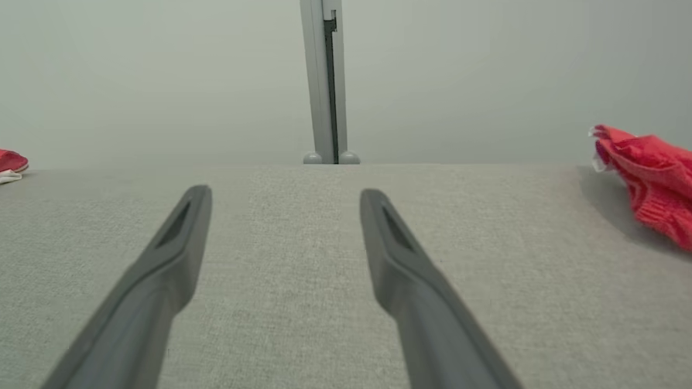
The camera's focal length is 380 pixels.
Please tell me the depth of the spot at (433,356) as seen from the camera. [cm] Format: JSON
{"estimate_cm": 6.8}

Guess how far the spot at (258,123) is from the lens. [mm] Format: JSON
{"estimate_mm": 713}

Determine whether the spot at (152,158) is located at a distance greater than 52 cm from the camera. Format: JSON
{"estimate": true}

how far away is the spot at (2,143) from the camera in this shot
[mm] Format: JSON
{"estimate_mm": 798}

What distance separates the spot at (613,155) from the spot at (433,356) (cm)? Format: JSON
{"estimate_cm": 32.8}

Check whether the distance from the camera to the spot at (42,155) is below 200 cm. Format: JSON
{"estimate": true}

